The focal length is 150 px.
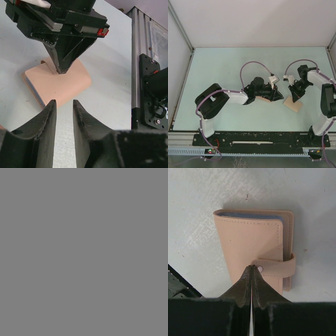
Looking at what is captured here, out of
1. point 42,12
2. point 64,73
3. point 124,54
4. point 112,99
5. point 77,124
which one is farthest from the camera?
point 124,54

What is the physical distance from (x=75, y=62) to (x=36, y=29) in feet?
0.486

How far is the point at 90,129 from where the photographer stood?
76 millimetres

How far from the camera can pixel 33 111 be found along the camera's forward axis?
0.219 metres

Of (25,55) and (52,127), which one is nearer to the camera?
(52,127)

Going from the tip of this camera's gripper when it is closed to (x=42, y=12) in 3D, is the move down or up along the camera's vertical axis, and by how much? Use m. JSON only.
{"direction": "up", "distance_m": 0.075}

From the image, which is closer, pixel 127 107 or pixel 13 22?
pixel 13 22

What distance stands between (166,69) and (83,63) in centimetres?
18.2

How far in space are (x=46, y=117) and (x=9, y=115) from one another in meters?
0.135

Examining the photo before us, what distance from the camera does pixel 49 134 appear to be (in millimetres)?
82

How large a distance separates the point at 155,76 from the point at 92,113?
7.22 inches

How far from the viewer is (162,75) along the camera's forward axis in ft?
1.133

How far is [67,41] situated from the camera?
0.181 meters

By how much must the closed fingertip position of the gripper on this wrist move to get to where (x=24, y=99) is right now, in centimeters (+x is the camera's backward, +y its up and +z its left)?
(-7.1, -0.5, 7.1)

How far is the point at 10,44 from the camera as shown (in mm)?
241

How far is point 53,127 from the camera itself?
0.351 feet

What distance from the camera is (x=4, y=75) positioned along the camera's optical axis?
216 mm

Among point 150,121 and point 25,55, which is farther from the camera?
point 150,121

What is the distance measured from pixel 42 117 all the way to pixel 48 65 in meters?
0.153

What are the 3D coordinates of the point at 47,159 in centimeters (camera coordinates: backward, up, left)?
(-7.4, -3.8, 1.8)

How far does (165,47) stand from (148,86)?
23.9cm

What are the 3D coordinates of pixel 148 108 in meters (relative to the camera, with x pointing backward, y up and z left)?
(-0.346, -0.054, -0.139)

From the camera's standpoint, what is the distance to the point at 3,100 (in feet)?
0.662

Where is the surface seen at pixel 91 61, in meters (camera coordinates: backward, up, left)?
(-0.328, 0.049, -0.014)

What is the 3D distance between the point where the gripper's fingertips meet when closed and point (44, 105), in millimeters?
80

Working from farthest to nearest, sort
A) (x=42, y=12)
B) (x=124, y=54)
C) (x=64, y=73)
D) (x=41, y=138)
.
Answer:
(x=124, y=54)
(x=64, y=73)
(x=42, y=12)
(x=41, y=138)

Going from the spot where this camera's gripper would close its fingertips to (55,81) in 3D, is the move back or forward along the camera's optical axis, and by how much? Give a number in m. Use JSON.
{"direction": "forward", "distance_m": 0.086}
